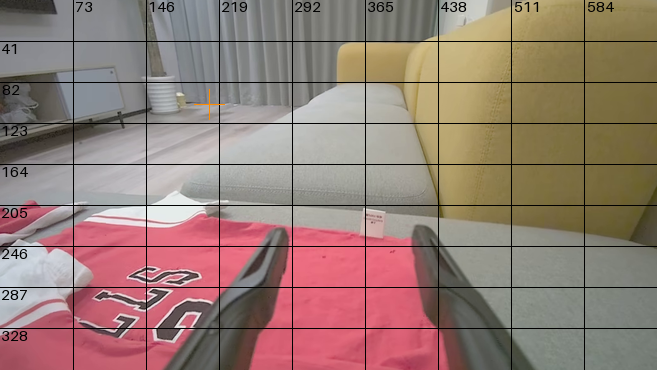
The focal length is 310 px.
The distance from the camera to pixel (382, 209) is 589 mm.
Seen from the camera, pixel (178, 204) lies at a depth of 452 mm.
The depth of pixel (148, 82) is 3252 mm.
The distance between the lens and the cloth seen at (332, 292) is 260 mm.
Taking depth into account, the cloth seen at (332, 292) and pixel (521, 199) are 391 mm apart.
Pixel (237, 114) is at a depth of 3325 mm.
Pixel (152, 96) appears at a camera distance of 3319 mm.
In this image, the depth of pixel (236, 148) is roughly 802 mm.
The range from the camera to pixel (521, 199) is 483 mm.
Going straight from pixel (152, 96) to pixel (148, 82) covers 147 mm.
